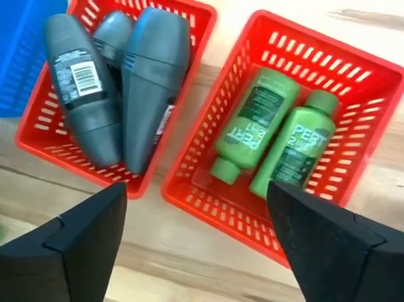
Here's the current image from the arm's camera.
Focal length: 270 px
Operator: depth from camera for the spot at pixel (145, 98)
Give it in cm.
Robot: 17.3cm
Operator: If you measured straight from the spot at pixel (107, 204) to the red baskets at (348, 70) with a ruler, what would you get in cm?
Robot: 20.9cm
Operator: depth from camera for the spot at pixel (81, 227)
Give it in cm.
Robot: 6.6cm
